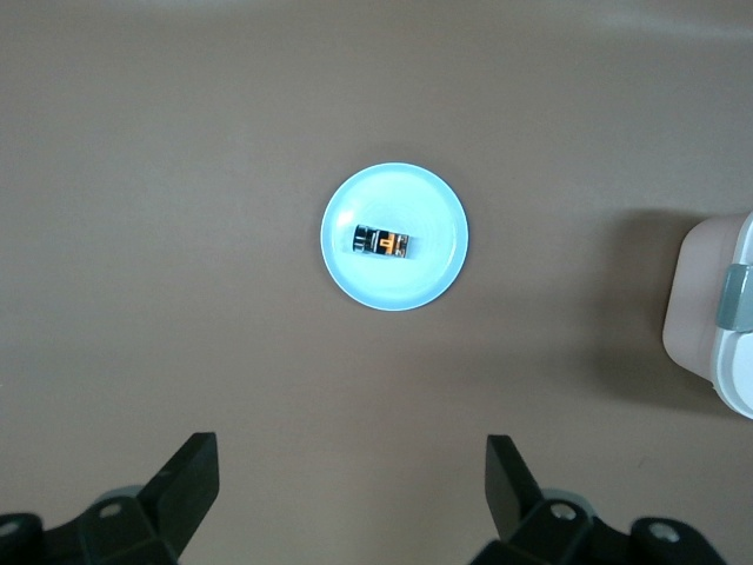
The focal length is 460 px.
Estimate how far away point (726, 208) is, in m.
0.582
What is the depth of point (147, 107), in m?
0.585
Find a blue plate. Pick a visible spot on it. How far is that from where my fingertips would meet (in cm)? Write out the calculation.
Where the fingertips would meet: pixel (351, 459), depth ~ 16.4 cm
Blue plate: pixel (435, 265), depth ~ 59.0 cm
Ahead = object depth - fingertip depth = 59.0 - 16.4 = 42.6 cm
Right of the fingertips ~ 8.2 cm
Down from the fingertips ~ -9.1 cm
Total distance = sqrt(ahead**2 + right**2 + down**2) = sqrt(42.6**2 + 8.2**2 + (-9.1)**2) = 44.3 cm
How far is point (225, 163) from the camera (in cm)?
58.9
